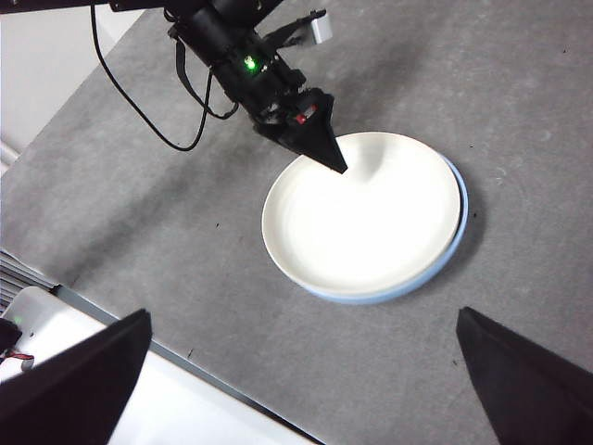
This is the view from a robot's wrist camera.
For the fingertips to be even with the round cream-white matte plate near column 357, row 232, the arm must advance 30 cm.
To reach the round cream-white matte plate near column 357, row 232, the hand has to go right.
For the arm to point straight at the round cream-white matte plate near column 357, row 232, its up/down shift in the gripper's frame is 10 cm down.
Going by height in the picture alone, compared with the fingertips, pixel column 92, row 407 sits lower.
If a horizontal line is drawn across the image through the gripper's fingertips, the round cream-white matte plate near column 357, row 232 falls above it.
